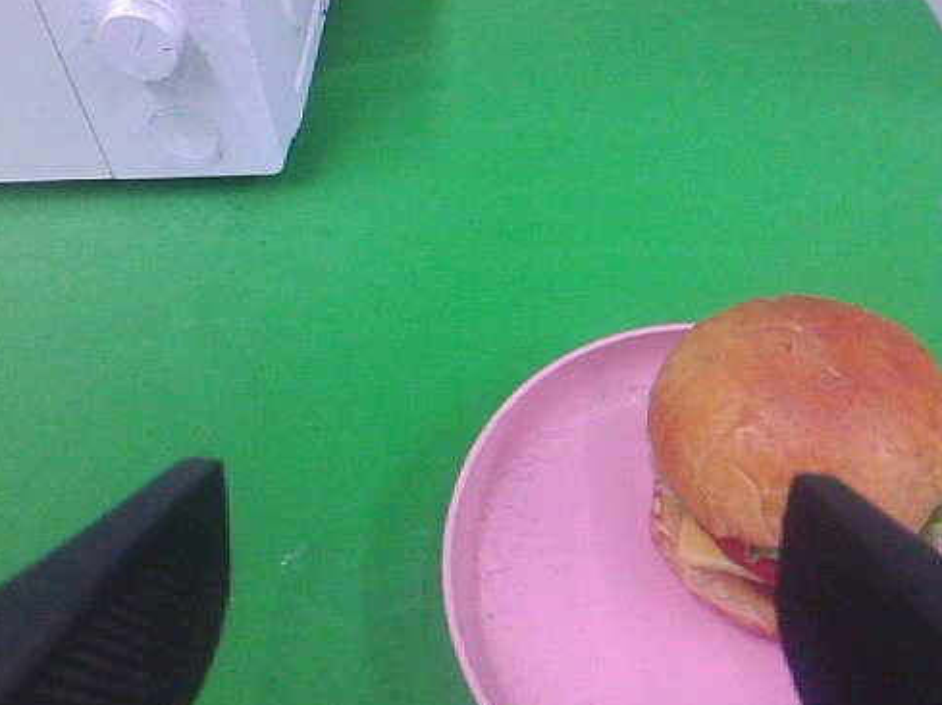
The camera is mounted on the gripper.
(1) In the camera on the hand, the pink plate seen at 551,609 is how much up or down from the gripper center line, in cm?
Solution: 17.1 centimeters down.
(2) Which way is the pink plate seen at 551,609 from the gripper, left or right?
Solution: Right.
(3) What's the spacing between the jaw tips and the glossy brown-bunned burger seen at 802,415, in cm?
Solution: 20.6 centimeters.
